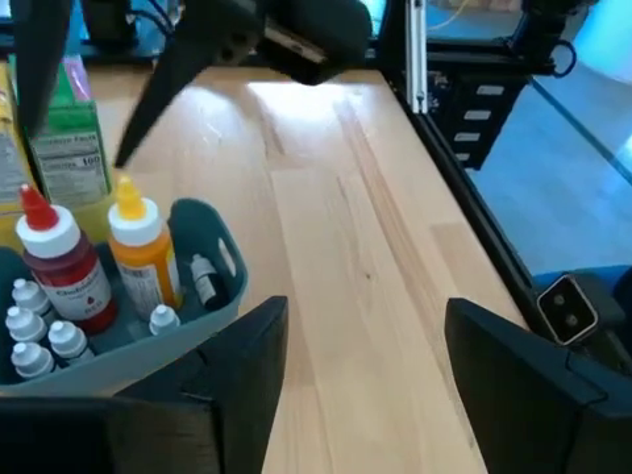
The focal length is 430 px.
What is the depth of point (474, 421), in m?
0.089
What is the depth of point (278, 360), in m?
0.092
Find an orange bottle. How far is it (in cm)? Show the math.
Pixel: (144, 253)
Endpoints: (113, 256), (170, 233)
Span in the image = √((170 − 113)² + (256 − 233)²) = 61 px
Physical span ≈ 3.5 cm
Distance = focal length × physical span / span in the image = 430 × 3.5 / 61 = 24.7 cm
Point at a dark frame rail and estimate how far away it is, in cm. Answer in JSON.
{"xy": [429, 119], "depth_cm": 54.0}
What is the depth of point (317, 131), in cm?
49.2
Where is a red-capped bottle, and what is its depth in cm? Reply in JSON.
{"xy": [63, 263], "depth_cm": 23.8}
